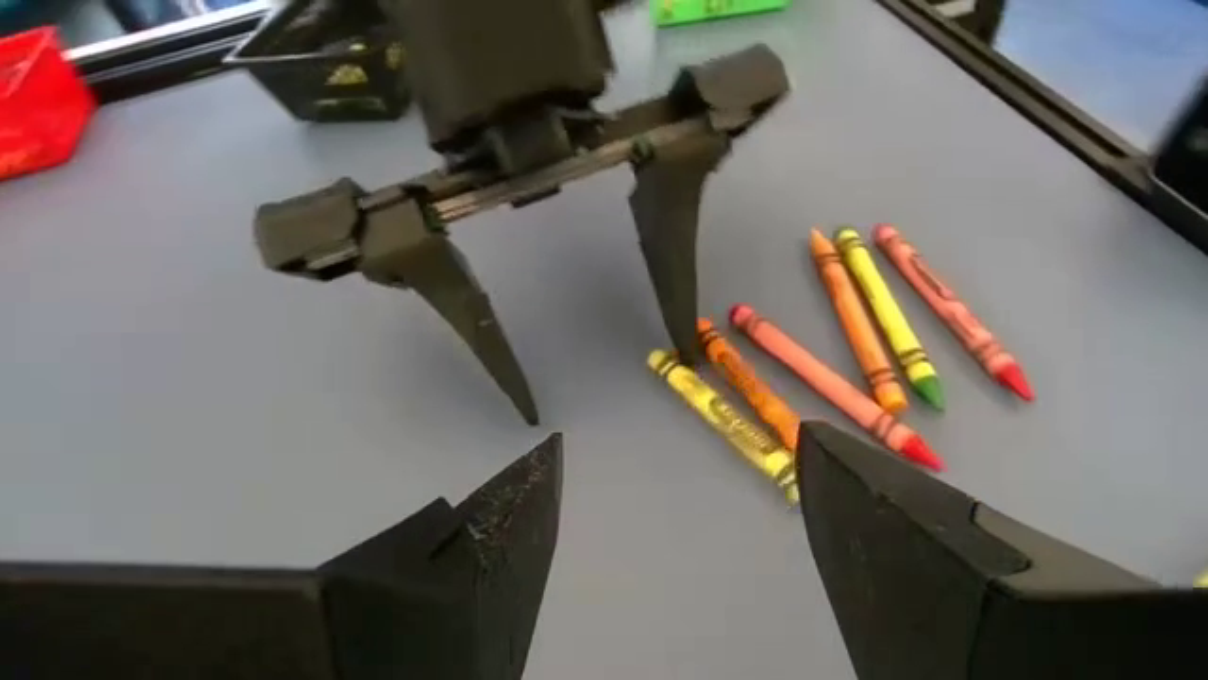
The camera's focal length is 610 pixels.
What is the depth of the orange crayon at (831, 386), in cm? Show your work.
True size ≈ 8.8 cm
Edge pixels: (733, 311), (940, 469)
Apparent size = sqrt((940 - 733)^2 + (469 - 311)^2) = 260 px
Depth = focal length * true size / apparent size = 610 * 8.8 / 260 = 20.6 cm
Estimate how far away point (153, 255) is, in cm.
35.1
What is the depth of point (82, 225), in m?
0.387
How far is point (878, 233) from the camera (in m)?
0.250
